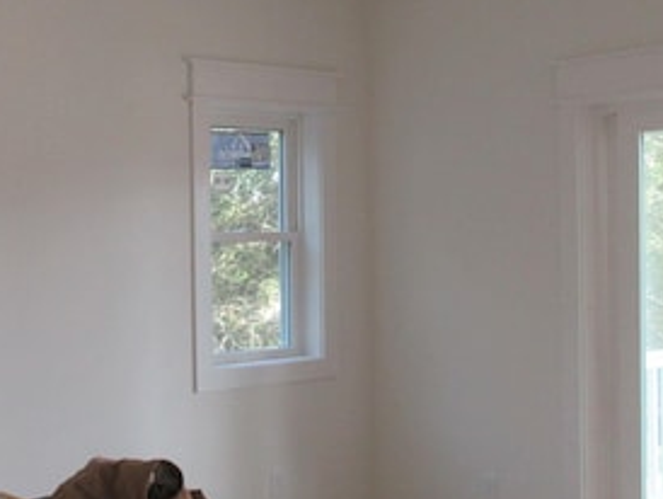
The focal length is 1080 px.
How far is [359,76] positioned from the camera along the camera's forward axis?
17.4 ft

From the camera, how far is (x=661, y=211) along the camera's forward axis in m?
4.36

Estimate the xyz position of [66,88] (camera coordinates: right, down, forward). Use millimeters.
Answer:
(-1062, -644, 4271)

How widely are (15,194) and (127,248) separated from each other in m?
0.54

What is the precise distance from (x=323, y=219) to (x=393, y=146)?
1.62 ft

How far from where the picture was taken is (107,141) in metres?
4.39

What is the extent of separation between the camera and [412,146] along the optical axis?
5.14 meters

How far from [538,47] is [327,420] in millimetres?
1967

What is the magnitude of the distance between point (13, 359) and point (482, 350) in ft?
6.71

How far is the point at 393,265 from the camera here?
17.3 ft

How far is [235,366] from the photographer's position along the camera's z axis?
15.9 feet

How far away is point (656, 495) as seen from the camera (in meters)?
4.43

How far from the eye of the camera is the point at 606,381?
4.55 meters

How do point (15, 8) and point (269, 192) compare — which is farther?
point (269, 192)

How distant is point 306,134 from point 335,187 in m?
0.29

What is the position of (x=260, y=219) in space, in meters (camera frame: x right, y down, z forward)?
(-0.34, -0.14, 5.08)

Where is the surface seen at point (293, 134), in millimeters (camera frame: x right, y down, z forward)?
(-184, -551, 5196)

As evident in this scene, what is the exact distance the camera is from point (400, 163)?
5207 mm

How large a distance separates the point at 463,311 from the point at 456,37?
4.06 ft

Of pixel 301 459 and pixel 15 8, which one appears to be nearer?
pixel 15 8
